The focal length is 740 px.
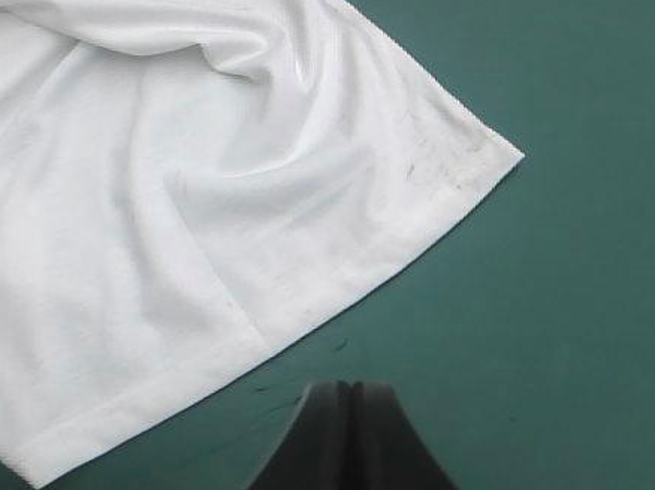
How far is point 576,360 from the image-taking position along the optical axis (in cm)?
35.8

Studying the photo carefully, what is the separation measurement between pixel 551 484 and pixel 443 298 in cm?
9.9

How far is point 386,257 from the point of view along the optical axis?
14.72 inches

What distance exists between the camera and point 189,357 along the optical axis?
349 mm

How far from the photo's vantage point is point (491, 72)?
0.406 m

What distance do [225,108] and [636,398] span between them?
0.254 meters

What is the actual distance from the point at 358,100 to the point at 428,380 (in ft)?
0.500

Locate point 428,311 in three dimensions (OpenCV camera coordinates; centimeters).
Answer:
(5.0, 3.3, 36.8)

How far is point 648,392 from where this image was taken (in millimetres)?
353

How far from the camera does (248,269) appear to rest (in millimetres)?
366

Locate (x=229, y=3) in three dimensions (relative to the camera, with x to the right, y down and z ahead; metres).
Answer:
(-0.055, -0.136, 0.417)

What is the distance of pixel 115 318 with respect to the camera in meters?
0.358

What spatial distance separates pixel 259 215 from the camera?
1.237ft

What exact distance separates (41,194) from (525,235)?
251mm

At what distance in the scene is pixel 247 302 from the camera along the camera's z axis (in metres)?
0.357

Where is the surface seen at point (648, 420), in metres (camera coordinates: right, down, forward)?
(0.152, 0.083, 0.349)

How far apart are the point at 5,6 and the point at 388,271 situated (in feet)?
0.853

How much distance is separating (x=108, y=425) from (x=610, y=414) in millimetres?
236
